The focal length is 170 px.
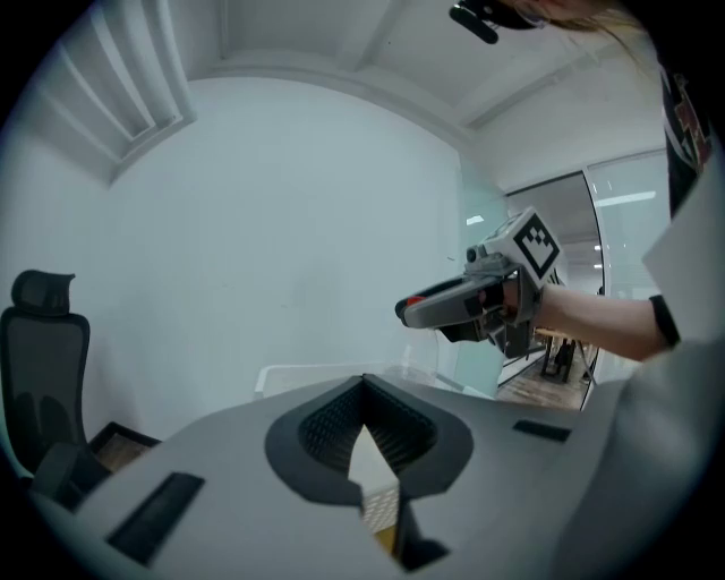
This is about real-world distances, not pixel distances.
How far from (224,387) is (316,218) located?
3.224 feet

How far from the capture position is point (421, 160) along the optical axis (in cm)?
106.5

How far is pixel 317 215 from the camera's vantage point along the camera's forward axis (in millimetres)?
813

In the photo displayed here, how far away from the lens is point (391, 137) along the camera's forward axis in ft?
3.18

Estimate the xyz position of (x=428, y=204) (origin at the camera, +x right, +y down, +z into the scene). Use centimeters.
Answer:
(46.2, -59.8, 108.2)

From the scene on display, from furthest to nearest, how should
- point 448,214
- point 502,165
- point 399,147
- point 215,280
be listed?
point 502,165 → point 448,214 → point 399,147 → point 215,280

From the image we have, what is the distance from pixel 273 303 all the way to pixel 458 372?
4.386ft

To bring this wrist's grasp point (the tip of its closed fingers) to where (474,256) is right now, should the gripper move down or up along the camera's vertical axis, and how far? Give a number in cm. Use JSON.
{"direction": "up", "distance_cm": 9.5}

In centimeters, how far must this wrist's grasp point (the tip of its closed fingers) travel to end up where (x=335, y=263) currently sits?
78.1

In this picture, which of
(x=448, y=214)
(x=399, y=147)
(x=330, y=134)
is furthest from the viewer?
(x=448, y=214)

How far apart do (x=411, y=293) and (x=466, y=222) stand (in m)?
0.80

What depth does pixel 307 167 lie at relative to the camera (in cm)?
77.9

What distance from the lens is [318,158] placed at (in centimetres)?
79.8

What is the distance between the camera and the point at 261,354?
0.72m

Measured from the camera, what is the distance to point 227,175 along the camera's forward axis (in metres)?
0.63

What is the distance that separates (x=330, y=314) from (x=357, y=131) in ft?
3.79

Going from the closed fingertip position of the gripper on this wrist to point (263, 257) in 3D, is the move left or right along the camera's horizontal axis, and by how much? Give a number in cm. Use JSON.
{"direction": "left", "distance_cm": 47.0}

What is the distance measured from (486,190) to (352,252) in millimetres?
1521

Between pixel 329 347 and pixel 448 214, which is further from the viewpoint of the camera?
pixel 448 214

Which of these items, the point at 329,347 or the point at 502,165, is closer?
the point at 329,347

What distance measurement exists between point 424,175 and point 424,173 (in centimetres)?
1.0

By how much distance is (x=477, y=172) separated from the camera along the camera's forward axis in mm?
1255

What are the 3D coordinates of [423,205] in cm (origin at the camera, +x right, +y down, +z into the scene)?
(41.2, -57.5, 106.3)

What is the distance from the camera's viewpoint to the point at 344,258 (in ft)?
2.86

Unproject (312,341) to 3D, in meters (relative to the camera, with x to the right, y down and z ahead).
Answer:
(-0.252, 0.259, 0.814)

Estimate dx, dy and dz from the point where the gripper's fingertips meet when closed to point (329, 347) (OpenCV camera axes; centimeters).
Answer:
(-18.1, 24.3, 73.6)

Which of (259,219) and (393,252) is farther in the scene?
(393,252)
